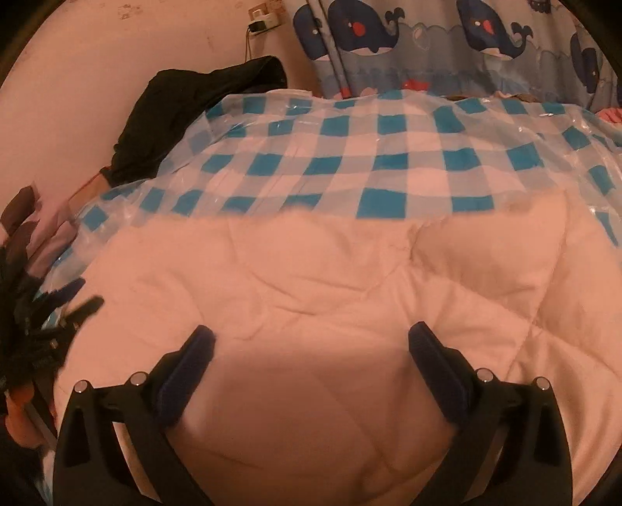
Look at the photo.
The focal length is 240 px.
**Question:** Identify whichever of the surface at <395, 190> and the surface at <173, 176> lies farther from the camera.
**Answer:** The surface at <173, 176>.

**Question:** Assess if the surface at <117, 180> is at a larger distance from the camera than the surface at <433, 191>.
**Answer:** Yep.

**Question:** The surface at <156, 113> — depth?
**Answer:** 48.6 cm.

